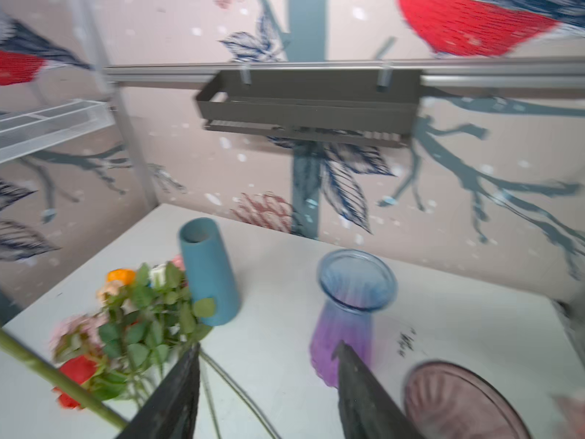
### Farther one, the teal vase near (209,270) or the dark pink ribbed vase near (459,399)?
It would be the teal vase.

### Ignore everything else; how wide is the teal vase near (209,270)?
The teal vase near (209,270): about 84 millimeters.

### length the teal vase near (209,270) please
close to 218 millimeters

